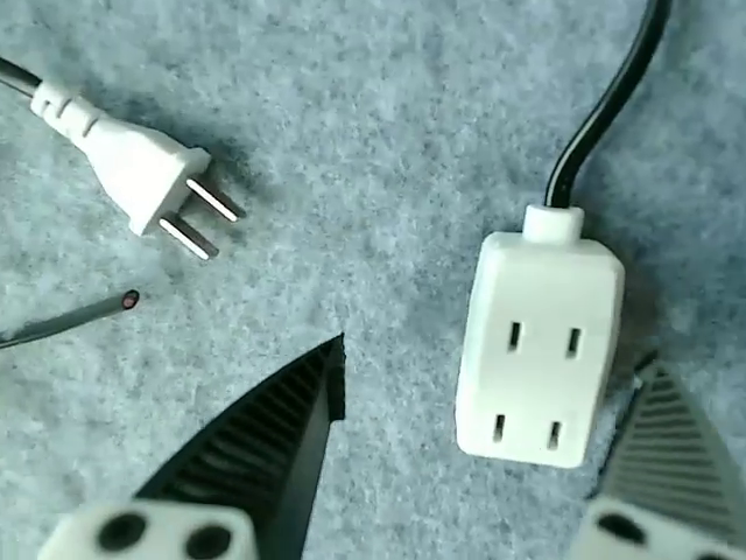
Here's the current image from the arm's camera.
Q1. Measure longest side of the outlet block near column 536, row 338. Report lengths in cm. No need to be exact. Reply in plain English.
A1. Best guess, 6 cm.

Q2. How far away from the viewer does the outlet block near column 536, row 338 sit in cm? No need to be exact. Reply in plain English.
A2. Maybe 11 cm.

